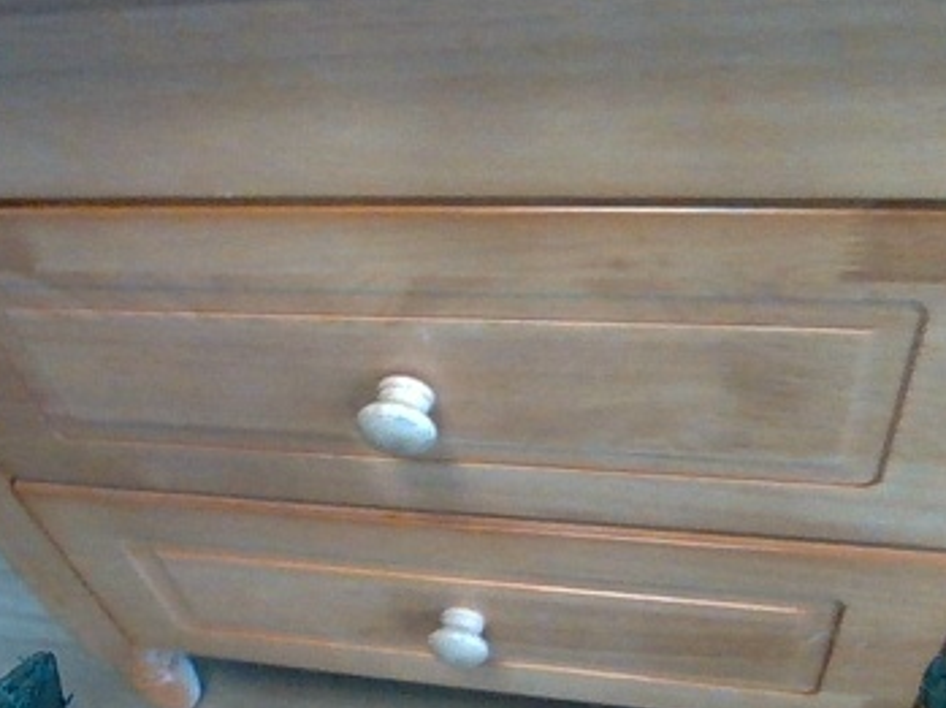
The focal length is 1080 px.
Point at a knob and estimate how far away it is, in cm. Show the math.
Pixel: (391, 421)
Opposite edges: (398, 375), (398, 454)
Size in the image = 454 - 375 = 79 px
Physical size ≈ 2.4 cm
Distance = focal length × physical size / size in the image = 1080 × 2.4 / 79 = 32.8 cm
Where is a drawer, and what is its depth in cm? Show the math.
Pixel: (616, 617)
Opposite edges: (84, 578), (940, 644)
Size in the image = √((940 - 84)² + (644 - 578)²) = 859 px
Physical size ≈ 36.8 cm
Distance = focal length × physical size / size in the image = 1080 × 36.8 / 859 = 46.3 cm
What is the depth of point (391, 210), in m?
0.286
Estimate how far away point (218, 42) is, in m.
0.252
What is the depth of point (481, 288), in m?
0.302
